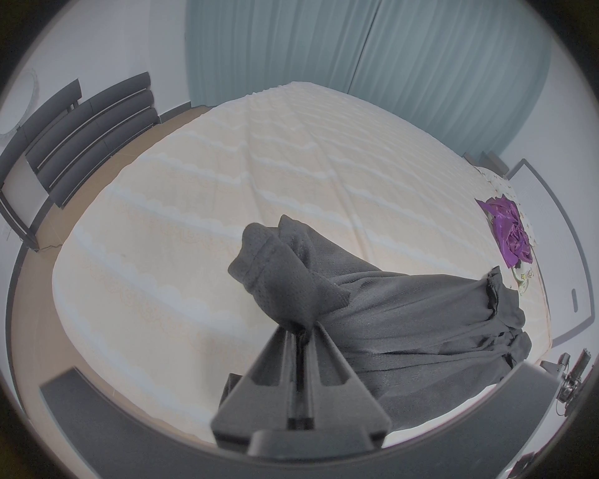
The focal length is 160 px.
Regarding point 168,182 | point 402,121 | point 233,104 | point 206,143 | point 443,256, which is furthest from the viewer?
point 402,121

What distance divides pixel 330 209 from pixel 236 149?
0.178 metres

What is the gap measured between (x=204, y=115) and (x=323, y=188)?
0.326 m

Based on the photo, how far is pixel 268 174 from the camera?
0.211 meters

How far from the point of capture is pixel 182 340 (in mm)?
95

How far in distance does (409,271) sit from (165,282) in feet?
0.842

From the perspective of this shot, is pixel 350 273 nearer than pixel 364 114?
Yes

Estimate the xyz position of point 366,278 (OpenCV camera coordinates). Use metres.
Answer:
(0.063, 0.036, 0.141)

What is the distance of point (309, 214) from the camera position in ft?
0.604

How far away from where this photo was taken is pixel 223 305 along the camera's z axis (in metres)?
0.118

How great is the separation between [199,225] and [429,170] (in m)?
0.573

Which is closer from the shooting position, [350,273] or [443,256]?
[350,273]

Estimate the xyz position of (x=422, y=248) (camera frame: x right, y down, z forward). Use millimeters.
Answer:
(176, 12, 197)

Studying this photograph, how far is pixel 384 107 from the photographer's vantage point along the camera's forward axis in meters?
1.025

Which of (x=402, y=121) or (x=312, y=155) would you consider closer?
(x=312, y=155)

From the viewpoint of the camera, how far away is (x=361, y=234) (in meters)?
0.183

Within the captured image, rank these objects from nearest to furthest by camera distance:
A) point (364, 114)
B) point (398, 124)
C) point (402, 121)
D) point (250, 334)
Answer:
point (250, 334), point (364, 114), point (398, 124), point (402, 121)

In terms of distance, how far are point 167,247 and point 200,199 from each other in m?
0.067

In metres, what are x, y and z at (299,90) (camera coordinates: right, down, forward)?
(0.005, -0.692, 0.589)

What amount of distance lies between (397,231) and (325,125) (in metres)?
0.325

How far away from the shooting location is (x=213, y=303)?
0.117 meters

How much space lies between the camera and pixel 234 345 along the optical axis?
104 millimetres

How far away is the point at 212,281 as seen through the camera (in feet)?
0.412
